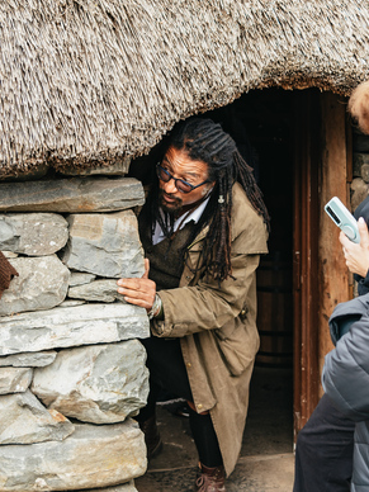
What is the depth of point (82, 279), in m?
2.64
